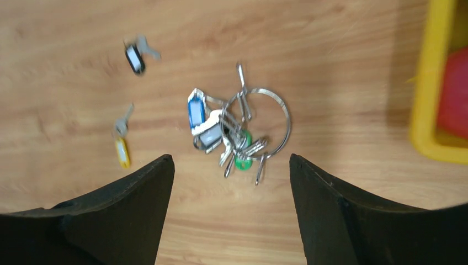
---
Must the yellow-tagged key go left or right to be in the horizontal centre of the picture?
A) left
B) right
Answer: B)
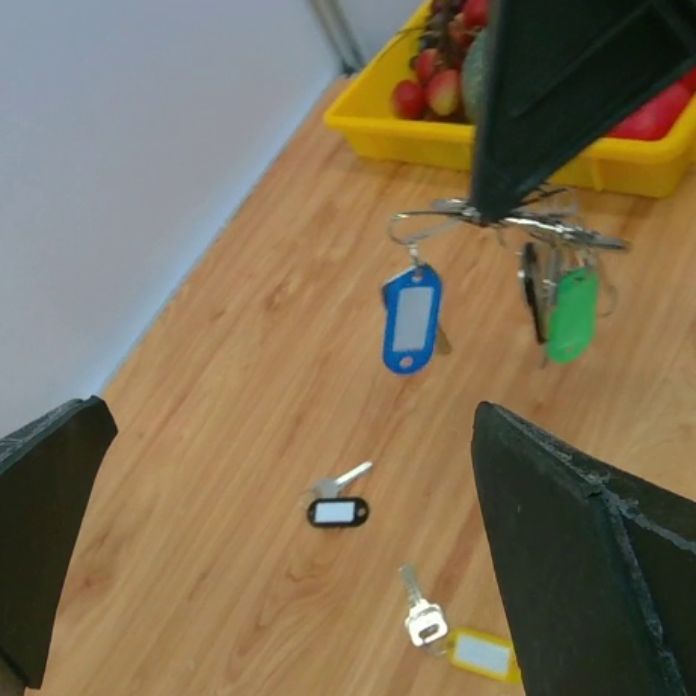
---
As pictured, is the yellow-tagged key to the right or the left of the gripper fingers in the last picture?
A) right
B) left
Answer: A)
